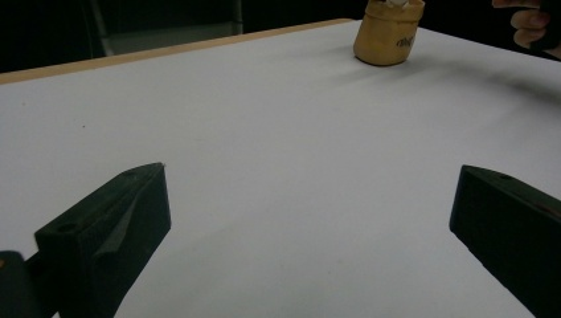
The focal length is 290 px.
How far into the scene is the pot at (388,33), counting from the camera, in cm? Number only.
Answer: 37.5
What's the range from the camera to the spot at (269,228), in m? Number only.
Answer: 0.177
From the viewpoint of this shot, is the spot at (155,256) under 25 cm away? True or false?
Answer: true
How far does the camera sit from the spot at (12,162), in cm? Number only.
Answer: 20.9
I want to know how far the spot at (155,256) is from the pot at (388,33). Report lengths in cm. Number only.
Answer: 37.3
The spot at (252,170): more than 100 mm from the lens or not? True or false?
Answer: true
